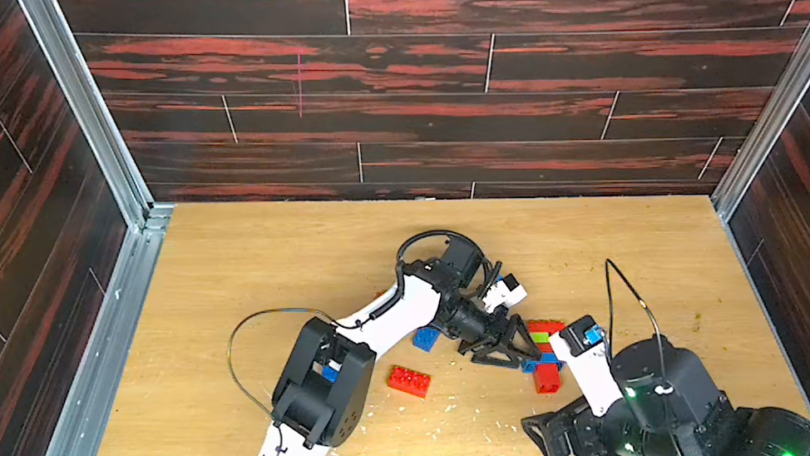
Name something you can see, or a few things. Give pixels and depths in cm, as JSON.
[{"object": "red long lego", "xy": [402, 379], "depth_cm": 96.7}]
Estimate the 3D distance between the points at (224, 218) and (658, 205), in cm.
87.5
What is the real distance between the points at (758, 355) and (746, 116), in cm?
42.3
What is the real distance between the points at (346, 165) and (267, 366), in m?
0.415
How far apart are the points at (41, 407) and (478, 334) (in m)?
0.687
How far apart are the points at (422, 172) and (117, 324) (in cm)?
62.5
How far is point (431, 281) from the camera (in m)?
0.837
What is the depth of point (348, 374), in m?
0.673
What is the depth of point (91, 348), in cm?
108.4
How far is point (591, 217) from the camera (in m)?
1.213
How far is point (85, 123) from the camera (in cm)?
105.4
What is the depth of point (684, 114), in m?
1.083
